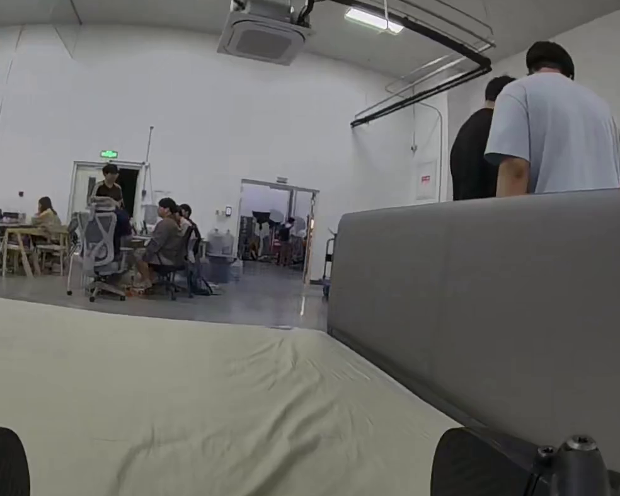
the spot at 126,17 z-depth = 5.85 m
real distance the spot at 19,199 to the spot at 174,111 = 3.74 m
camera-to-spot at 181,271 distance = 4.55 m
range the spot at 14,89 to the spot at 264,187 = 5.99 m
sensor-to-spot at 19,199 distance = 5.49 m
